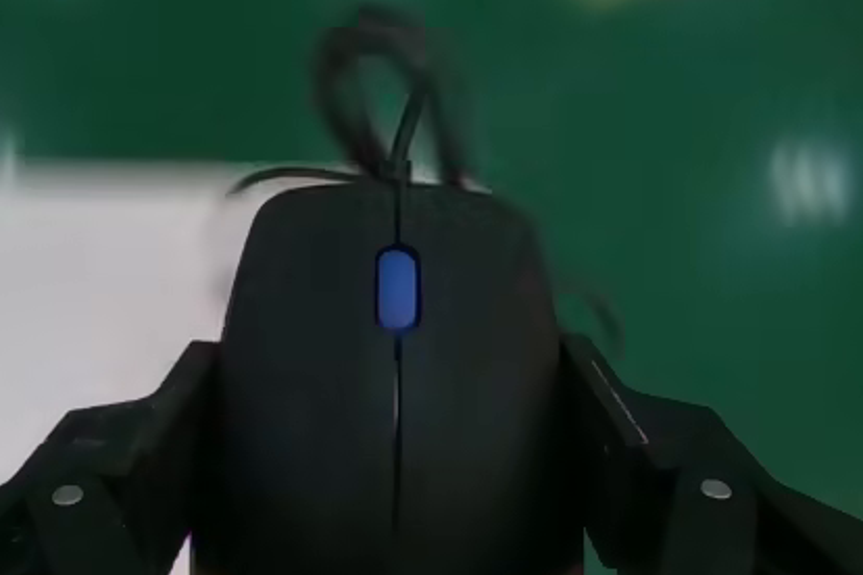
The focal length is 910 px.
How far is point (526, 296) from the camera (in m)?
0.14
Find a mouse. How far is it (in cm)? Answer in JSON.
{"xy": [384, 526], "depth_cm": 12.3}
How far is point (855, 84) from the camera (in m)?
0.41
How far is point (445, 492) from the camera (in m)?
0.12
